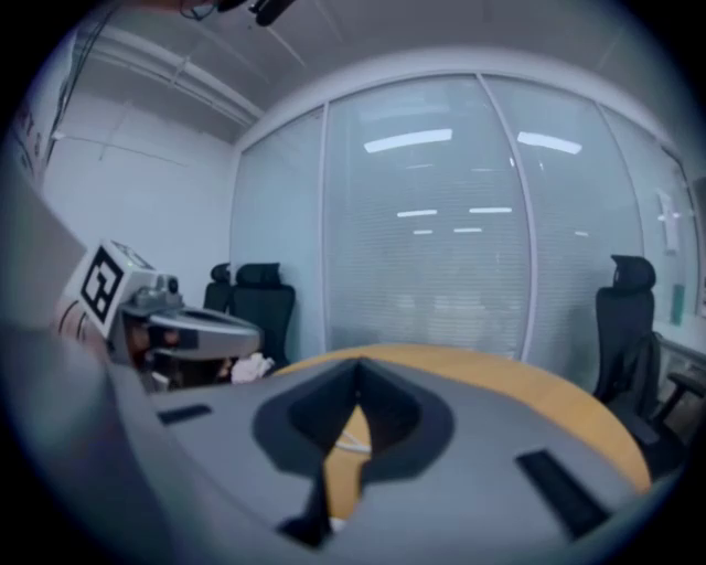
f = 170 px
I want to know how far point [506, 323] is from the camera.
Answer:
23.0 inches.
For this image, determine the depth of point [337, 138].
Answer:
34.8 inches.
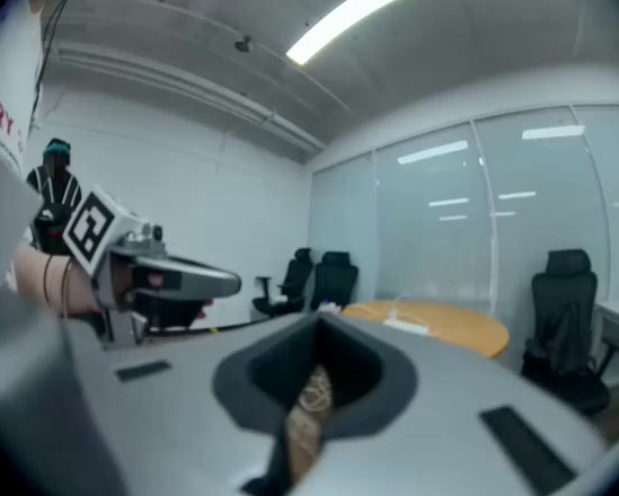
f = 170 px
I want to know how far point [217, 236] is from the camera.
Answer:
73.0 inches.
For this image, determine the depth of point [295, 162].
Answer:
99.5 inches.
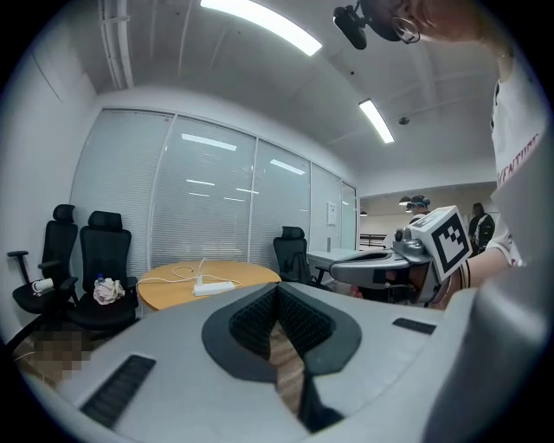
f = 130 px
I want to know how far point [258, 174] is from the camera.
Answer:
63.8 inches.
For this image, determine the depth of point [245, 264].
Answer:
49.8 inches.
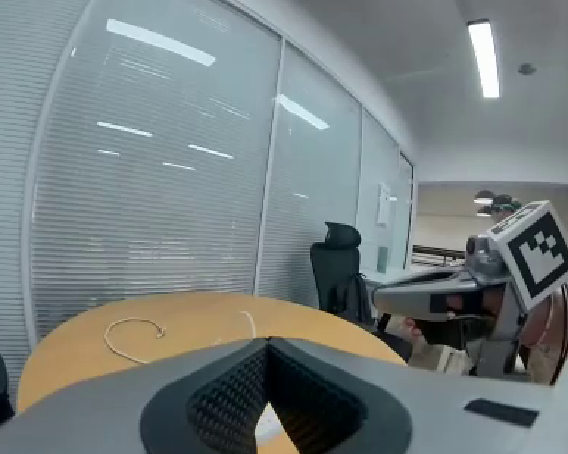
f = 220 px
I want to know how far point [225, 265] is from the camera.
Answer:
43.3 inches.
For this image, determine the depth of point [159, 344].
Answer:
18.8 inches.
